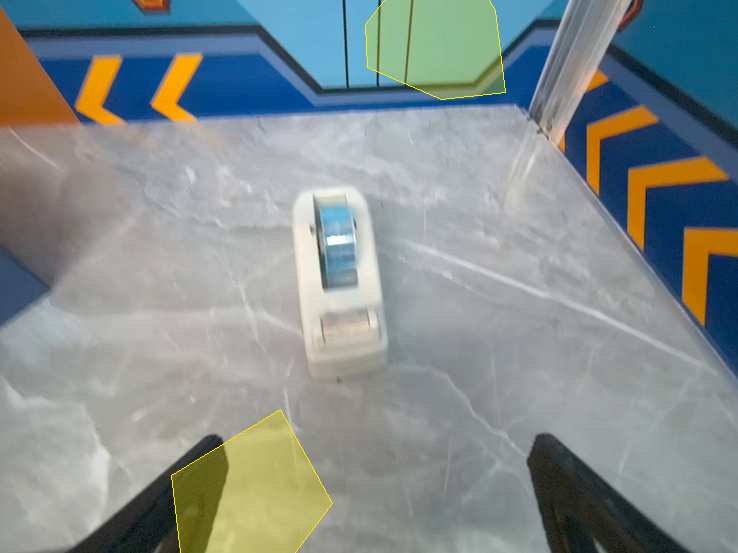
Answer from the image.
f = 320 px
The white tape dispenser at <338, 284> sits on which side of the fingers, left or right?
left
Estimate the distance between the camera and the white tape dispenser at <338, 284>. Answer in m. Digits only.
0.198
